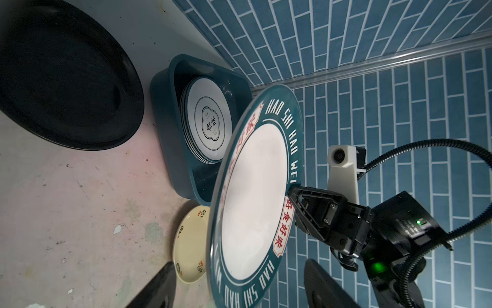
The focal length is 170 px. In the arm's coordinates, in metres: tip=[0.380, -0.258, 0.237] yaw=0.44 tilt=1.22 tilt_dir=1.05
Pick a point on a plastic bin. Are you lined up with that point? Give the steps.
Plastic bin: pixel (173, 160)
Going straight down, the gripper lands at: (217, 265)
Error right in the picture: about 0.135 m, ignoring height (the point only appears left of the landing spot because of the viewpoint)
Error up in the picture: about 0.086 m
Picture right, in the arm's axes = (cos(yaw), sin(yaw)) = (cos(0.44), sin(0.44)) = (0.905, 0.426)
Picture up, in the arm's axes = (-sin(yaw), cos(yaw)) = (-0.426, 0.905)
Move = error right * picture right + error up * picture up = 0.135 * (0.905, 0.426) + 0.086 * (-0.426, 0.905) = (0.086, 0.135) m
Goal = tip + move = (0.380, -0.258) + (0.086, 0.135) = (0.466, -0.123) m
Length of the move = sqrt(0.086^2 + 0.135^2) = 0.160 m
Lined up (within 0.02 m)? 0.160 >= 0.02, so no
